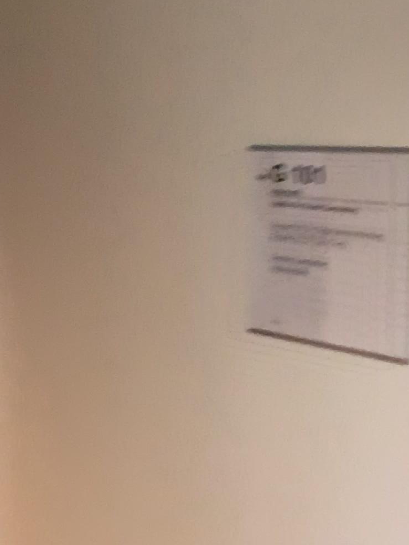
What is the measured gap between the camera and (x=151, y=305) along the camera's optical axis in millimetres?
1135

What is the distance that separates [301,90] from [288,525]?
49 centimetres

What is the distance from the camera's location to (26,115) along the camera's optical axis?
1.30 metres

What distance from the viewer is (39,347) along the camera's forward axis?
134 cm

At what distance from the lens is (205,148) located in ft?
3.39

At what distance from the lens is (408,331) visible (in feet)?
2.87

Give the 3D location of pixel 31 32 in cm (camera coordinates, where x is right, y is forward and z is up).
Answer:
(-25, 127, 35)

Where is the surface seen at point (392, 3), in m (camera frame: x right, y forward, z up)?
(0.18, 0.84, 0.26)

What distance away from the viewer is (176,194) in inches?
42.4

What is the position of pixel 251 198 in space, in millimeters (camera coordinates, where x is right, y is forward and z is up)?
(53, 992, 84)

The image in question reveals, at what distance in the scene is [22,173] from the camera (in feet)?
4.35

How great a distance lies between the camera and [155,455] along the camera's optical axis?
1162mm

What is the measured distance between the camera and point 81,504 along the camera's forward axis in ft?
4.28

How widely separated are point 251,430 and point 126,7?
1.80 feet
